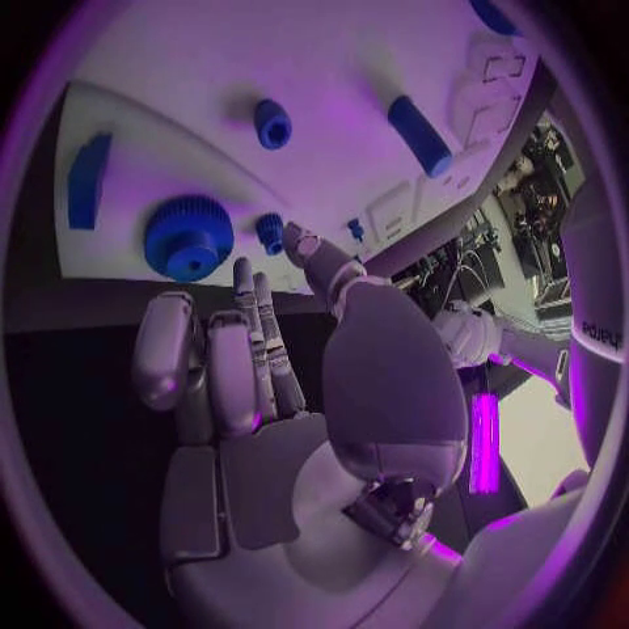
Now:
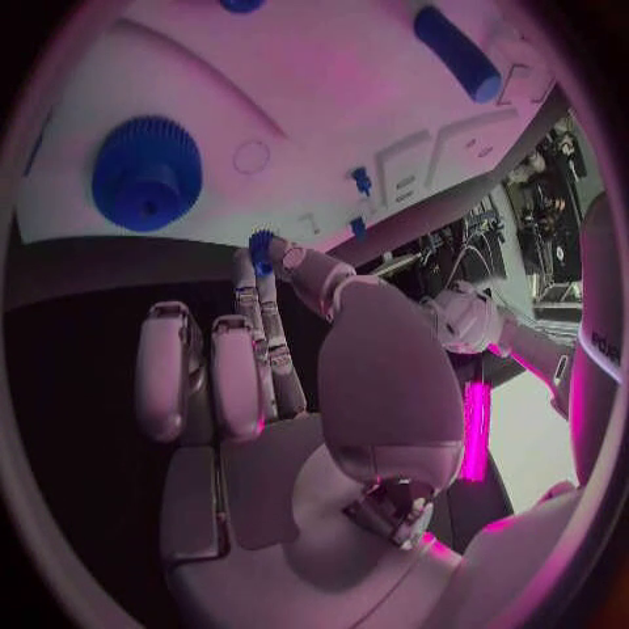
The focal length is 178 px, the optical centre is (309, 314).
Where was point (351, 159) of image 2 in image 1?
[346, 214]
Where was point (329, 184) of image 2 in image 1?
[329, 235]
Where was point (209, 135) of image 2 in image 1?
[238, 210]
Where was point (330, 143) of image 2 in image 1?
[329, 206]
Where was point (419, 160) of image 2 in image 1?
[404, 204]
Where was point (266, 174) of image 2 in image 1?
hidden
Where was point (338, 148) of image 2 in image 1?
[335, 209]
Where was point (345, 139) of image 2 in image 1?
[340, 202]
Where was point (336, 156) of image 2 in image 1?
[333, 214]
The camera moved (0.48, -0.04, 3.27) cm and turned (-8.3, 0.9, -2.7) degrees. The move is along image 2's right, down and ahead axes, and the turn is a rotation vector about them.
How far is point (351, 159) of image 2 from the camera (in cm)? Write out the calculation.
In image 1: (346, 214)
Lens distortion: too large to triangulate
Depth by eye ≈ 12.5 cm
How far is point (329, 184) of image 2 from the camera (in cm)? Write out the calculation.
In image 1: (329, 235)
Lens distortion: too large to triangulate
Depth by eye ≈ 14.9 cm
